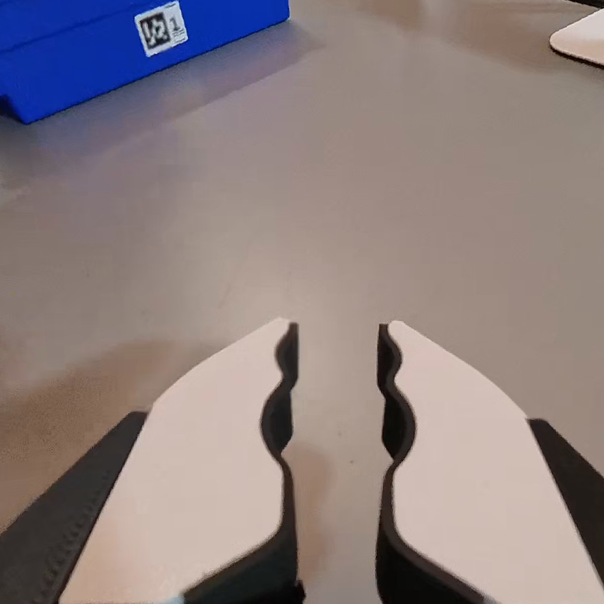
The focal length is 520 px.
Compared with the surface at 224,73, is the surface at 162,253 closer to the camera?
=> Yes
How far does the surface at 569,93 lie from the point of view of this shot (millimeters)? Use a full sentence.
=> In this image, the depth of the surface at 569,93 is roughly 374 millimetres.
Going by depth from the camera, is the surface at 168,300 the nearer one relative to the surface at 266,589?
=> No
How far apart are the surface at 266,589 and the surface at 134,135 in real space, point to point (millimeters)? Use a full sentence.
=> The surface at 134,135 lies at a distance from the surface at 266,589 of about 391 millimetres.
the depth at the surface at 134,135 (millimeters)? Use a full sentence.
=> In this image, the depth of the surface at 134,135 is roughly 408 millimetres.
